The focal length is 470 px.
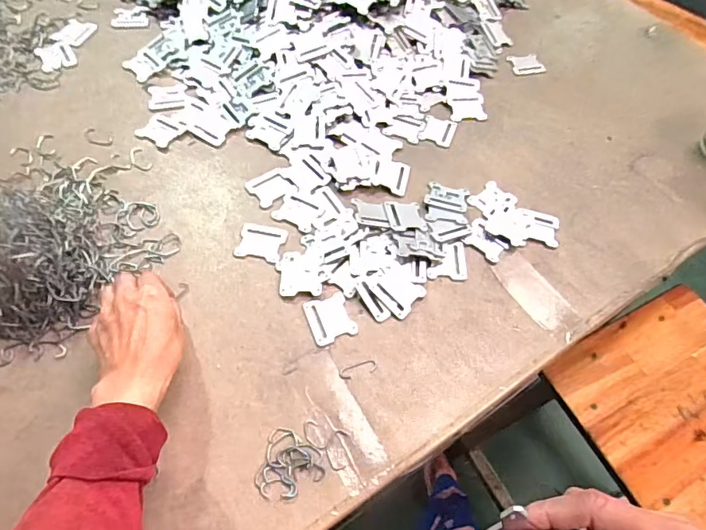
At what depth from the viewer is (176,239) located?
20.94 inches

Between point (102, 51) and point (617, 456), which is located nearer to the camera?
point (617, 456)

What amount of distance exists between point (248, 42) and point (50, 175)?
0.306 m

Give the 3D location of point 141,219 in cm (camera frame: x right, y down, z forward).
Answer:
(-23.6, -5.1, 54.2)

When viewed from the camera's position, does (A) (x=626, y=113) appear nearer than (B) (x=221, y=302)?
No

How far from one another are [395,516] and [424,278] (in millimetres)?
732

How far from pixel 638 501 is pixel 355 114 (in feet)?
1.953

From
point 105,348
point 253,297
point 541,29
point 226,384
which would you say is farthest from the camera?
point 541,29

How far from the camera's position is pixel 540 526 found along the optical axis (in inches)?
9.43

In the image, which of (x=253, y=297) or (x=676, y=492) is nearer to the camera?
(x=253, y=297)

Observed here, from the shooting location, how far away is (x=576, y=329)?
49.1cm

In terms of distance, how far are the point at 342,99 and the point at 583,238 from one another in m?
0.350

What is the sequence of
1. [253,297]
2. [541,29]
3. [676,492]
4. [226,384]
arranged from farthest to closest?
[541,29]
[676,492]
[253,297]
[226,384]

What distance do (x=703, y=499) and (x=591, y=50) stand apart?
657 mm

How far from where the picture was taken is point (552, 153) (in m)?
0.614

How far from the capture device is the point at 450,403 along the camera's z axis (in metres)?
0.444

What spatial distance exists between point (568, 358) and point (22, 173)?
0.722 metres

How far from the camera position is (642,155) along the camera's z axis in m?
0.614

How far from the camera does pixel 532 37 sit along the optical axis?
0.744m

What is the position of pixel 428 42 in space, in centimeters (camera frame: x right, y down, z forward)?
(11.1, -32.2, 68.0)

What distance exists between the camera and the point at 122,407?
348 mm

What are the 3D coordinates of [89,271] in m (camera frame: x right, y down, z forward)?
(-0.265, 0.007, 0.489)

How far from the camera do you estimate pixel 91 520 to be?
295 mm
